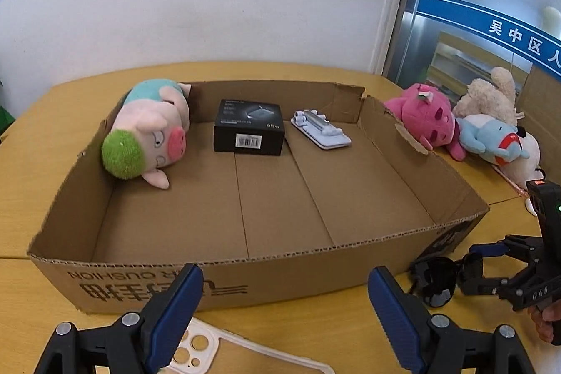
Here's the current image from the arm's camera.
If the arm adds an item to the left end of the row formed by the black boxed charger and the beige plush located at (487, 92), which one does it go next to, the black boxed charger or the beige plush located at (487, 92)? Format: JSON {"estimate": "the black boxed charger"}
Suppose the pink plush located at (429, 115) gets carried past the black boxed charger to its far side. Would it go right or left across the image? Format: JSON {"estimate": "left"}
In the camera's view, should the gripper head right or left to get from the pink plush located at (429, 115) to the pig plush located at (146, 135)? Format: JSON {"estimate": "left"}
